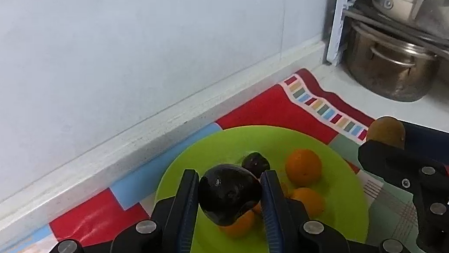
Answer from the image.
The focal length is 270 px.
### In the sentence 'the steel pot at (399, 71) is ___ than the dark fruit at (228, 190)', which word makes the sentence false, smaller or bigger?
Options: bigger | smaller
smaller

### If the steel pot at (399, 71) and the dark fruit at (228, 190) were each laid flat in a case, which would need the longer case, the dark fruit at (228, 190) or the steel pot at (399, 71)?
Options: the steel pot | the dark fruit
the steel pot

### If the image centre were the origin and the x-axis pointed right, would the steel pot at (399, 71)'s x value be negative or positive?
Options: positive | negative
positive

